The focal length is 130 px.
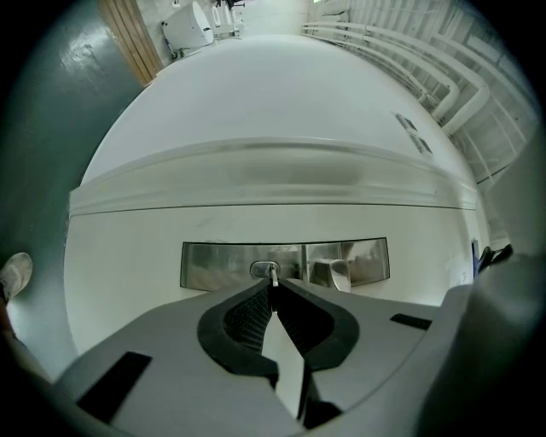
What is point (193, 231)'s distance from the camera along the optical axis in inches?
7.17

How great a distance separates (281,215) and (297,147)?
0.116 meters

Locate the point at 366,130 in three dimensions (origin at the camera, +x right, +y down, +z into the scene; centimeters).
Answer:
(23.6, -21.8, 24.5)

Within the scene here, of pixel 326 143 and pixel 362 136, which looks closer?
pixel 326 143

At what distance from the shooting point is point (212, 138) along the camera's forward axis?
0.213 meters

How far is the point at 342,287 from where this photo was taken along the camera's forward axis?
109 millimetres

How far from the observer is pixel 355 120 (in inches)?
10.07

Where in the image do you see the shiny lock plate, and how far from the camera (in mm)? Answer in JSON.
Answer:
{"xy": [213, 265], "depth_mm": 169}

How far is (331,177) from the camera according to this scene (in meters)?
0.196

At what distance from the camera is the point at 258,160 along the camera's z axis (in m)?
0.195

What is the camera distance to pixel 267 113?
0.819 feet

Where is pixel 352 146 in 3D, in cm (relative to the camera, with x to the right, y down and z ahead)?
(14.8, -12.9, 19.7)

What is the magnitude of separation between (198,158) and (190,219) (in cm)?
10.7

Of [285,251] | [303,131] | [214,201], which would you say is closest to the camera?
[285,251]

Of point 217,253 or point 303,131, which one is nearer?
point 217,253

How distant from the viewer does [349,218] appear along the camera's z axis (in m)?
0.189

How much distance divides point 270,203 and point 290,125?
0.179 m

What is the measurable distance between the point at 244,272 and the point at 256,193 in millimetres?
117

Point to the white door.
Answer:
(128, 281)
